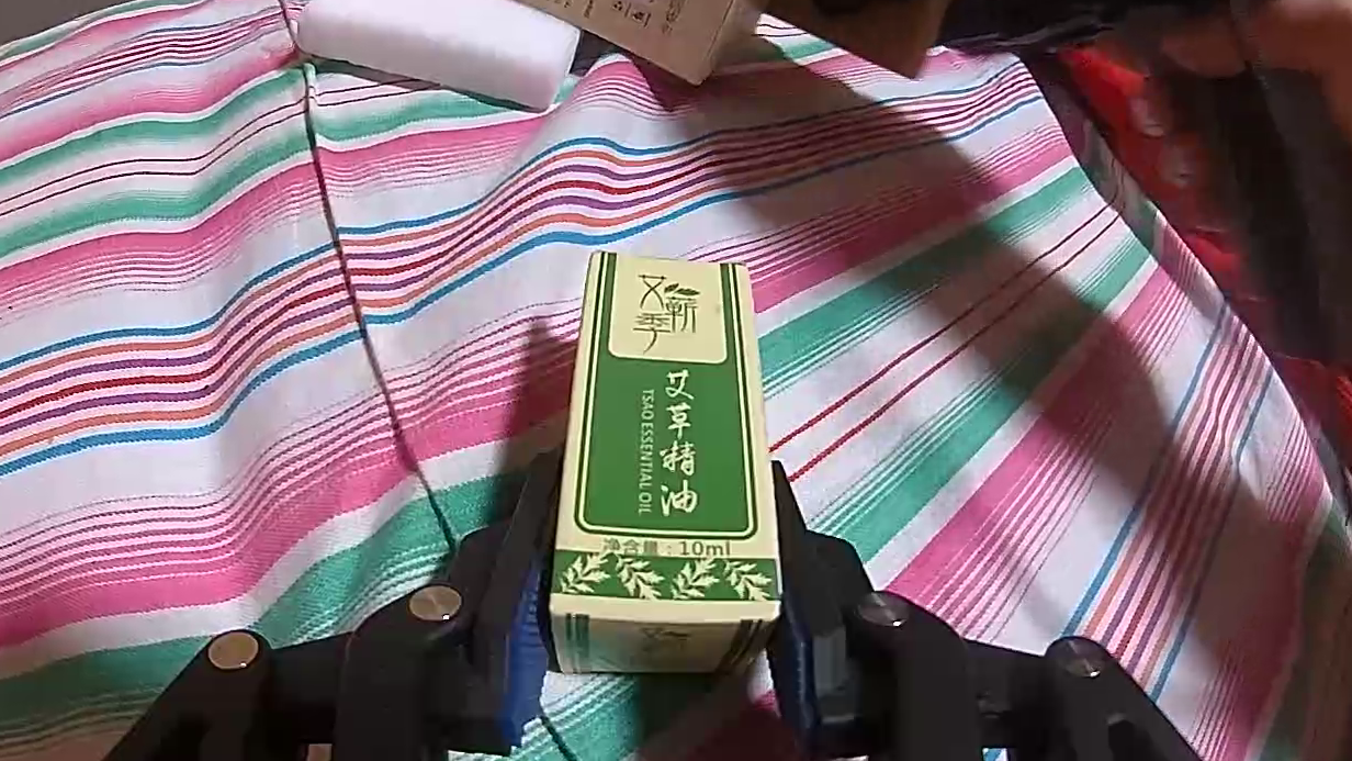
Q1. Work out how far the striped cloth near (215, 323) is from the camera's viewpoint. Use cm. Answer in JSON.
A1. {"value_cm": 13.9}

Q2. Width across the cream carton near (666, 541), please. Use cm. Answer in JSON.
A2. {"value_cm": 3.0}

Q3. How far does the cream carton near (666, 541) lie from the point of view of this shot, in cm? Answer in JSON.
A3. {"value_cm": 8.9}

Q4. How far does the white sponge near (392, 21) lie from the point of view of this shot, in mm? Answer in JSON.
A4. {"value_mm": 205}

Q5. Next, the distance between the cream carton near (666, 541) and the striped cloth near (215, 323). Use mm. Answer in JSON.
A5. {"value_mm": 122}

